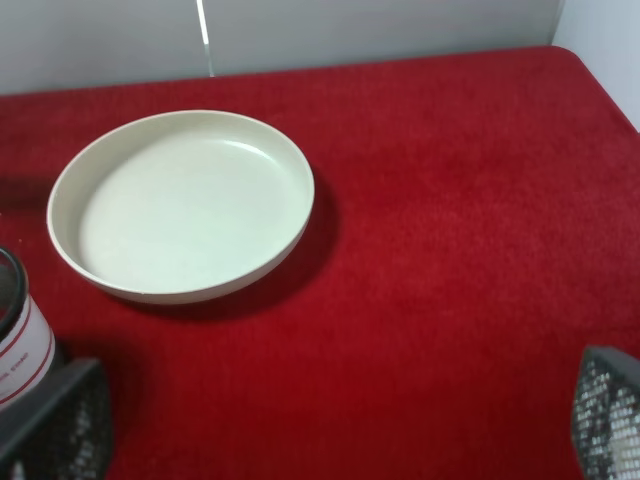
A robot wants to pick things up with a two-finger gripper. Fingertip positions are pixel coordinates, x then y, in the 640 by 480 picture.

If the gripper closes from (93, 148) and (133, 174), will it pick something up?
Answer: Yes

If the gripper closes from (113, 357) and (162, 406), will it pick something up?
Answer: No

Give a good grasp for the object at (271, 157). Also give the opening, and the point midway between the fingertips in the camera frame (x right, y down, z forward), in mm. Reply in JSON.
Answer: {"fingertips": [[256, 182], [317, 157]], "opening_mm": 63, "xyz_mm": [-31, -64, 547]}

